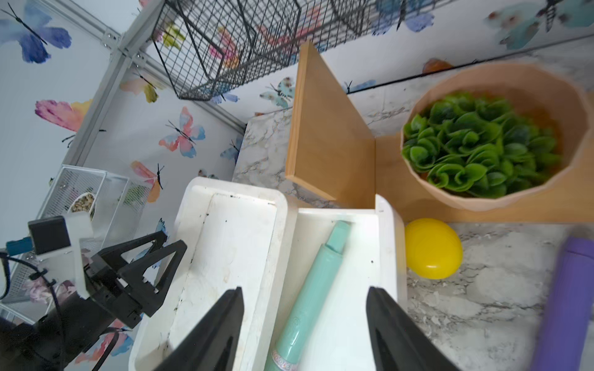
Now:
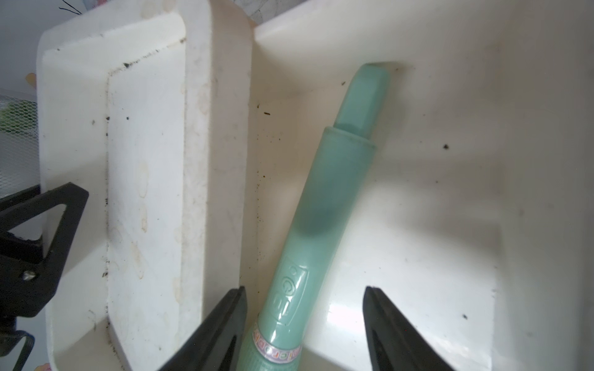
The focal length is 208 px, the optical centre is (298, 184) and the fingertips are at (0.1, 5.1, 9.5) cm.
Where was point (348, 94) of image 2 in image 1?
[332, 233]
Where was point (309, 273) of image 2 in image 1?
[307, 317]
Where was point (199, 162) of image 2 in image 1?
[274, 257]
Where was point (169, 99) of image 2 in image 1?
[258, 223]
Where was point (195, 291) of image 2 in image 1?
[262, 311]
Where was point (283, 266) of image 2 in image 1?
[294, 311]
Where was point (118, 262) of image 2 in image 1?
[192, 300]
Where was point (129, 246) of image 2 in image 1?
[208, 290]
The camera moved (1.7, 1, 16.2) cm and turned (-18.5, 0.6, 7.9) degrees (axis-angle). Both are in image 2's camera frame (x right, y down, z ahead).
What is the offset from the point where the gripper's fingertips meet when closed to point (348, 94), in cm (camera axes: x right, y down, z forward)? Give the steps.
Match in image 1: (332, 233)
Lens distortion: small, but non-square pixels can throw off triangulation
Depth by eye ≈ 11.8 cm
Right of the camera ≈ 2.8 cm
Down from the camera ≈ -4.7 cm
Offset = (right, down, depth) - fingertips = (2.8, -4.7, 11.8) - (0.1, 5.1, 9.5) = (2.7, -9.8, 2.3) cm
Between the fingers? no
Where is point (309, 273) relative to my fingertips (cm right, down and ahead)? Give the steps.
Match in image 1: (307, 317)
Lens distortion: small, but non-square pixels can throw off triangulation
Depth by eye ≈ 12.6 cm
Right of the camera ≈ 0.7 cm
Down from the camera ≈ 5.0 cm
Offset = (right, down, depth) - fingertips = (0.7, 5.0, 12.6) - (0.1, 5.1, 9.5) = (0.6, -0.1, 3.1) cm
Between the fingers? no
